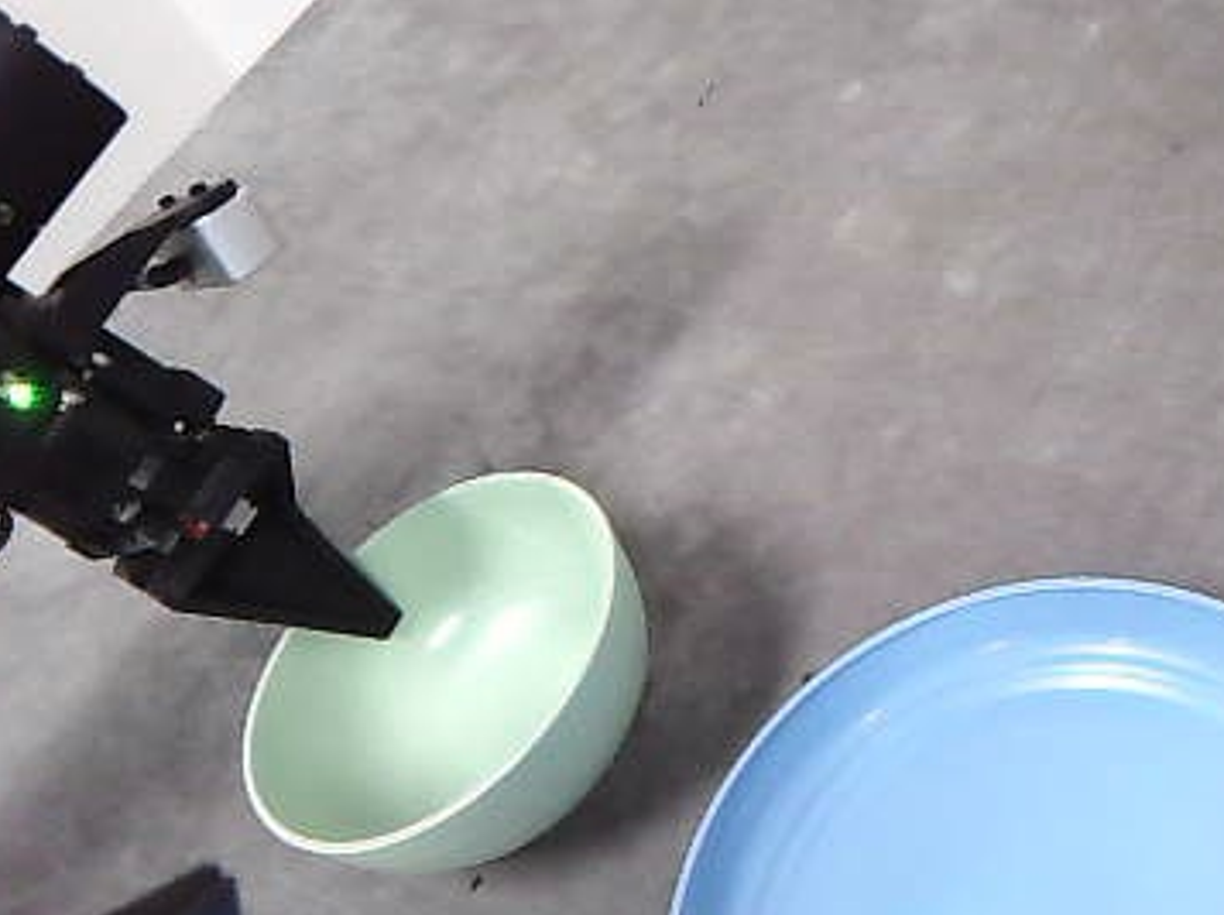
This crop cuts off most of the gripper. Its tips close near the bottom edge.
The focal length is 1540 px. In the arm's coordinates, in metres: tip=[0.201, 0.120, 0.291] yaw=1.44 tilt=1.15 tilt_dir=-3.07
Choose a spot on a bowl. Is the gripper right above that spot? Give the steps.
Bowl: pixel (444, 680)
Where the gripper would land: below the image
Gap right in the image ≈ -0.235 m
Gap up in the image ≈ 0.252 m
Image right, in the arm's axes = (cos(yaw), sin(yaw)) = (cos(1.44), sin(1.44)) = (0.130, 0.991)
Image up, in the arm's axes = (-sin(yaw), cos(yaw)) = (-0.991, 0.130)
Move = gap right × image right + gap up × image up = -0.235 × (0.130, 0.991) + 0.252 × (-0.991, 0.130) = (-0.280, -0.200) m
New position = tip + move = (0.201, 0.120) + (-0.280, -0.200) = (-0.079, -0.080) m
Distance to move = √((-0.280)² + (-0.200)²) = 0.344 m
Lined up (within 0.02 m)? 0.344 ≥ 0.02, so no
